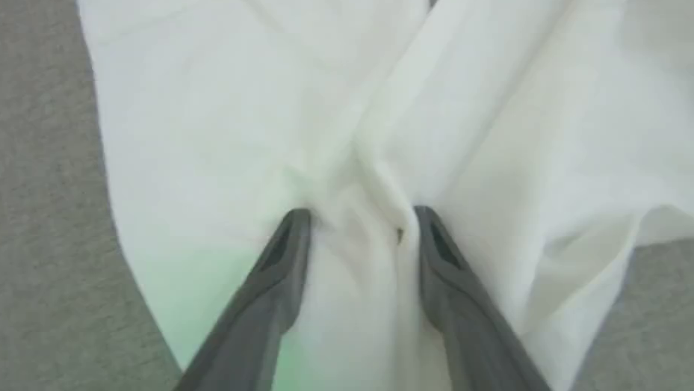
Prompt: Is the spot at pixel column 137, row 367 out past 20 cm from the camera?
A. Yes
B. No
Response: B.

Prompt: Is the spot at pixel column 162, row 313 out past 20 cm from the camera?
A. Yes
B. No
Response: B.

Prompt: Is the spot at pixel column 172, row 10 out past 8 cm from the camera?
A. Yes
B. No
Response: A.

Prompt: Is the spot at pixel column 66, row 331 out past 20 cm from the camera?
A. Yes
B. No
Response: B.

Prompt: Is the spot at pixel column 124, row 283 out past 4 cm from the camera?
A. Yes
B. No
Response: A.

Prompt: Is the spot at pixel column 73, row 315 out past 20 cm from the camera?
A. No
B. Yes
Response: A.

